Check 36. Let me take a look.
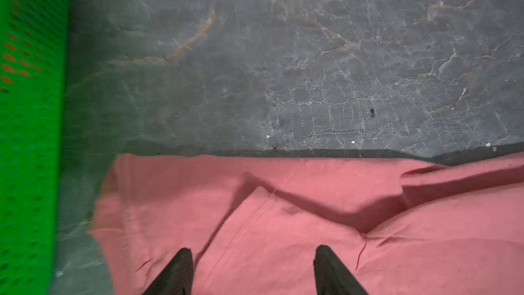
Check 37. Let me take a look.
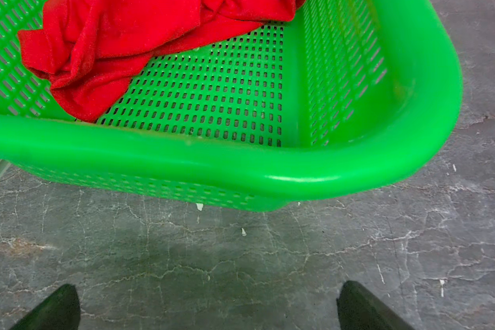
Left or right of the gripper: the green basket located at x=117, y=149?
Left.
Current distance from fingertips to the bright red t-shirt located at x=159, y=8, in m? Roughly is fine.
0.21 metres.
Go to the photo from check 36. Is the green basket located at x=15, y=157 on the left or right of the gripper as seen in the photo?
Left.
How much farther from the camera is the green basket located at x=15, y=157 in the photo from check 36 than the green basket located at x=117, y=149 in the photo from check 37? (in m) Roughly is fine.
0.06 metres.
